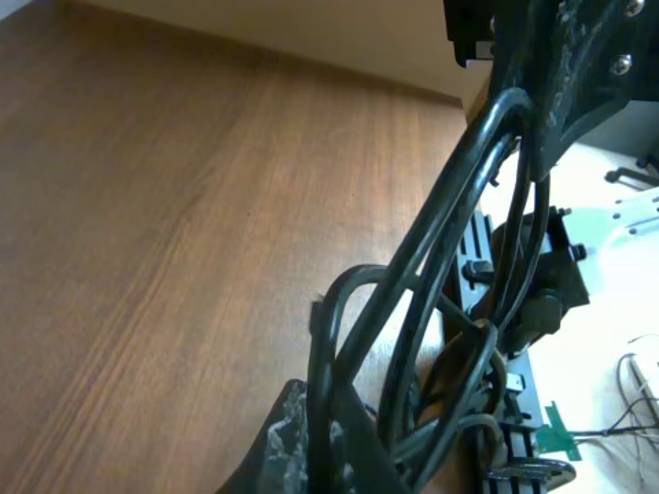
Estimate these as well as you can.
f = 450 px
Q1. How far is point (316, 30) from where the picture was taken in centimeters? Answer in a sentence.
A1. The distance from the camera to point (316, 30) comes out to 81.2 cm.

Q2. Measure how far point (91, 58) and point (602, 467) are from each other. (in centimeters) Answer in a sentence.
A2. Taking depth into account, point (91, 58) and point (602, 467) are 164.9 cm apart.

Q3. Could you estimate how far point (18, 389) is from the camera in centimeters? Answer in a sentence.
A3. The estimated depth of point (18, 389) from the camera is 36.7 cm.

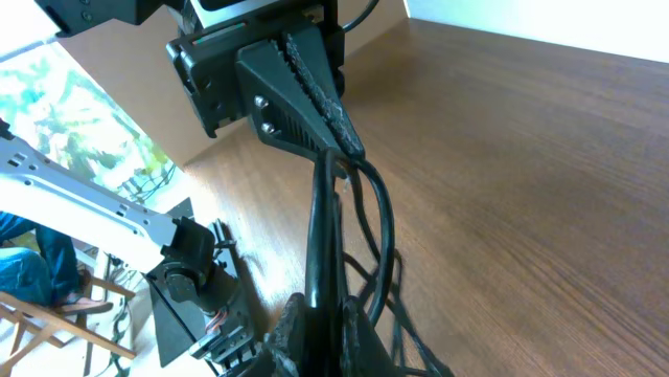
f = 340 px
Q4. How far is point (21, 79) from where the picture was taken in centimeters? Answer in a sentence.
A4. The distance from the camera to point (21, 79) comes out to 200.6 cm.

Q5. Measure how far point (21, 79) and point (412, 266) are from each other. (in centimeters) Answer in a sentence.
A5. Taking depth into account, point (21, 79) and point (412, 266) are 260.4 cm apart.

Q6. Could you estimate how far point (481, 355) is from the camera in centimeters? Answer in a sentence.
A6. The estimated depth of point (481, 355) from the camera is 36.2 cm.

